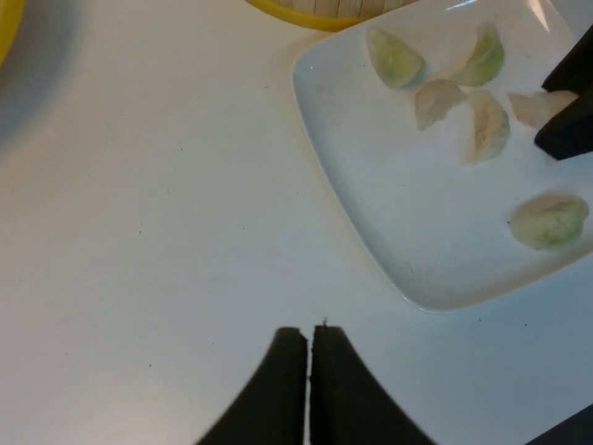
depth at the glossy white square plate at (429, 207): 42 cm
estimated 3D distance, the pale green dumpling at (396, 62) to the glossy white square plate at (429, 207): 12 cm
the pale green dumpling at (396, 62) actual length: 5 cm
